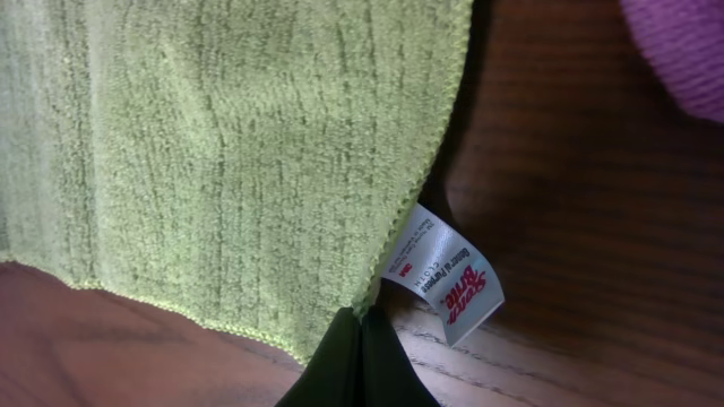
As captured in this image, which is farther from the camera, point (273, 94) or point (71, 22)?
point (71, 22)

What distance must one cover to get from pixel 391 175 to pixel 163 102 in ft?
0.263

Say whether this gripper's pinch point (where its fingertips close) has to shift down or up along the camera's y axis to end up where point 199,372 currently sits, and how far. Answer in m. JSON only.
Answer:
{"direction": "down", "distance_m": 0.033}

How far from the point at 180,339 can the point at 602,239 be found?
15.0 cm

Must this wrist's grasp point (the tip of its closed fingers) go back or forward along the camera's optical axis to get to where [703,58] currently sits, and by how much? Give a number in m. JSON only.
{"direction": "back", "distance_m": 0.030}

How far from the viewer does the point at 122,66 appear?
124mm

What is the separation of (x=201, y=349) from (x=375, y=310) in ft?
0.295

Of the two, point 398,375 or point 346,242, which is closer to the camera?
point 398,375

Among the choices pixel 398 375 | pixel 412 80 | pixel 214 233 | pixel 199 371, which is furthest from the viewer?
pixel 199 371

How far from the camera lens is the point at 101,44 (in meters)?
0.128

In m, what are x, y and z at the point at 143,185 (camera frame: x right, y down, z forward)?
(-0.078, -0.006, 0.132)

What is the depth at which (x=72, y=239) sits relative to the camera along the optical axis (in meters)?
0.153

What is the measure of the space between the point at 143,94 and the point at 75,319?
12.2 cm

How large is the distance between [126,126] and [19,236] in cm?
10.1

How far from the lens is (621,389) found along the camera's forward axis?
0.289ft

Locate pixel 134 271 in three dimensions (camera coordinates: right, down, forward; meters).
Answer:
(-0.089, 0.028, 0.144)

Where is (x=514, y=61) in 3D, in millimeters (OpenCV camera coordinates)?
(36, -32, 84)

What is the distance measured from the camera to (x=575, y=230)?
8.6 cm

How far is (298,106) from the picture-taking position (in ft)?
0.341

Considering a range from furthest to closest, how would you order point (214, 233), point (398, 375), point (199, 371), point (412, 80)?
point (199, 371), point (214, 233), point (412, 80), point (398, 375)

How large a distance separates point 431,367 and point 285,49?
0.326 feet

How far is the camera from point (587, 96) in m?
0.080

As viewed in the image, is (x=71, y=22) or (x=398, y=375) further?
(x=71, y=22)

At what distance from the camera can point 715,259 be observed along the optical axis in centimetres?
7.7

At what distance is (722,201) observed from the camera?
2.94 inches

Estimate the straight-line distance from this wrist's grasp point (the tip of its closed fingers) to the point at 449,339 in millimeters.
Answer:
24

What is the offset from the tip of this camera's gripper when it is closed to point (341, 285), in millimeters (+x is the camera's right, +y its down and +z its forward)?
(-5, -10, 15)
